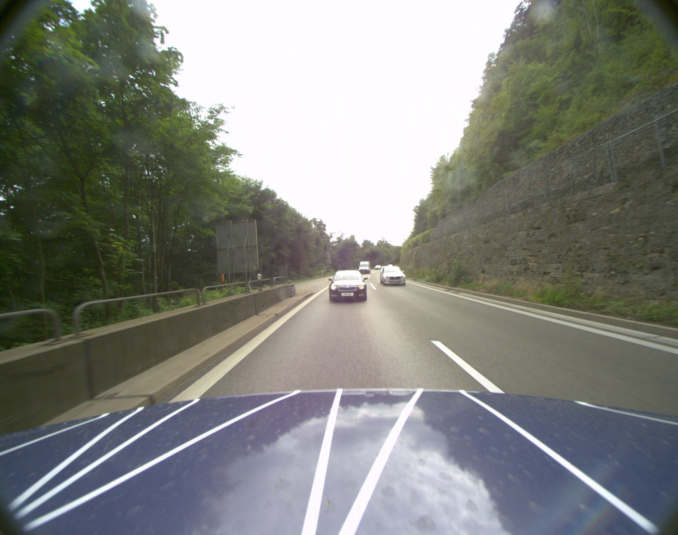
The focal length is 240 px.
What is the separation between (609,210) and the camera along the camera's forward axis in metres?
7.20

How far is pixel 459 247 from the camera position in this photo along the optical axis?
17.1m

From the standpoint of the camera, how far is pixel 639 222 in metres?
6.36

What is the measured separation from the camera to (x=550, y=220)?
9270 mm

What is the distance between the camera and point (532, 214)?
10.3 m

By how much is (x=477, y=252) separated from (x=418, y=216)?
24801 millimetres

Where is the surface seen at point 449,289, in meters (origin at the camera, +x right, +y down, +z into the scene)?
(6.75, 1.18, 14.72)

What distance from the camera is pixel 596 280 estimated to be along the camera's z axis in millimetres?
7084

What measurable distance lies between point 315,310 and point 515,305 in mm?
7501

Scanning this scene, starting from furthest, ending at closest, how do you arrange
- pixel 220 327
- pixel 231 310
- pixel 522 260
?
pixel 522 260
pixel 231 310
pixel 220 327

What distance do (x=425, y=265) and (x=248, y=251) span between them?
1910 cm

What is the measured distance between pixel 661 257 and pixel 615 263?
951mm

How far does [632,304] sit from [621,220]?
2.50 m

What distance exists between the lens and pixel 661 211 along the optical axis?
232 inches

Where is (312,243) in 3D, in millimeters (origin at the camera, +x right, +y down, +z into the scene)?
(-6171, -5769, 52355)

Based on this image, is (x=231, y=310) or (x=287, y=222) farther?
(x=287, y=222)

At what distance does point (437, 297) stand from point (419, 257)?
16.8m

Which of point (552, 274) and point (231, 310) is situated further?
point (552, 274)

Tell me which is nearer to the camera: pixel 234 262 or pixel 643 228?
pixel 643 228

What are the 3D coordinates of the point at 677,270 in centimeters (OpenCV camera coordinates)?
(766, 1, 540)

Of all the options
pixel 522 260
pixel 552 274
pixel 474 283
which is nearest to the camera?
pixel 552 274

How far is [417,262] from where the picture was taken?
29597mm

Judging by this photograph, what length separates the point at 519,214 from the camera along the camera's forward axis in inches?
477
